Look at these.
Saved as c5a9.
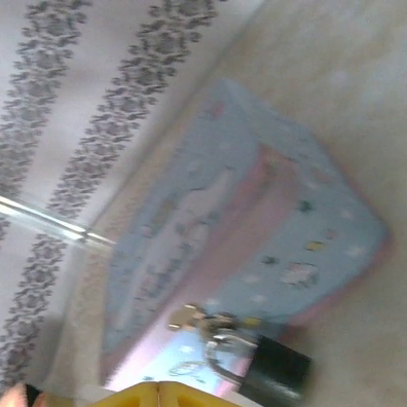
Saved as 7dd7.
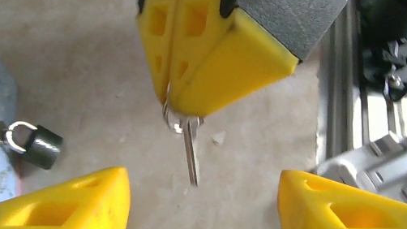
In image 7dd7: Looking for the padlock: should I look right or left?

Left

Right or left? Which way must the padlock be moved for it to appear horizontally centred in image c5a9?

Left

